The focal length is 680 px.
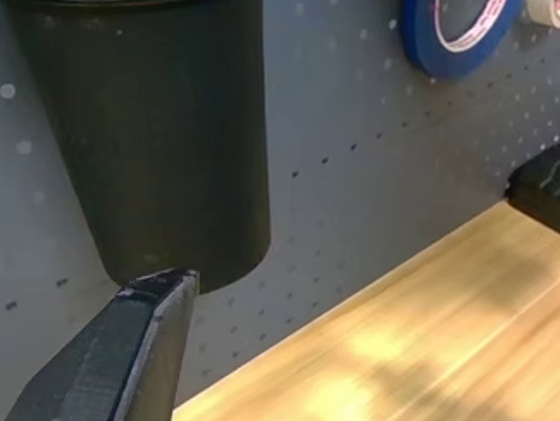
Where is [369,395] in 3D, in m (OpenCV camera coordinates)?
(0.060, 0.125, 0.441)

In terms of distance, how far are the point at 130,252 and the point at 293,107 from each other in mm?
177

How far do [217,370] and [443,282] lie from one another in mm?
199

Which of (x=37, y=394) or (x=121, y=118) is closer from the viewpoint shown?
(x=37, y=394)

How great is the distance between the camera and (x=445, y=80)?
459 mm

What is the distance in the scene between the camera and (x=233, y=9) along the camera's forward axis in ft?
0.649

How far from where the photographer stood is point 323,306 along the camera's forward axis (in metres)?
0.480

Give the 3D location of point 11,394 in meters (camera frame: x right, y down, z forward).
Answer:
(-0.128, 0.088, 0.326)

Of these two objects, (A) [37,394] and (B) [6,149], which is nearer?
(A) [37,394]

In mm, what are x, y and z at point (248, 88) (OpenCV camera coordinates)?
(-9, -37, 214)

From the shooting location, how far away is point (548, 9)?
1.537 ft

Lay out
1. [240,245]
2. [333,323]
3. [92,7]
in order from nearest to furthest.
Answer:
[92,7] < [240,245] < [333,323]

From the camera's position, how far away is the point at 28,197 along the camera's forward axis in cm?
29.5

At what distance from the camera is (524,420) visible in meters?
0.412

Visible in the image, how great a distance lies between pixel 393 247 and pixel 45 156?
282 millimetres

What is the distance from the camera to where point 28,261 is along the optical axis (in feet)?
1.003

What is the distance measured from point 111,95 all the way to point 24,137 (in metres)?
0.109

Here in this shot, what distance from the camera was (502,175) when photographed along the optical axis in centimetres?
56.7

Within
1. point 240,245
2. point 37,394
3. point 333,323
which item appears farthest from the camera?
point 333,323

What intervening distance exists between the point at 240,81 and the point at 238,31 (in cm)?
1.4

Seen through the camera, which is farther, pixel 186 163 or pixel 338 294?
pixel 338 294

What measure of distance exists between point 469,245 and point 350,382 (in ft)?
0.570

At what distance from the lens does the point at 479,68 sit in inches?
18.86
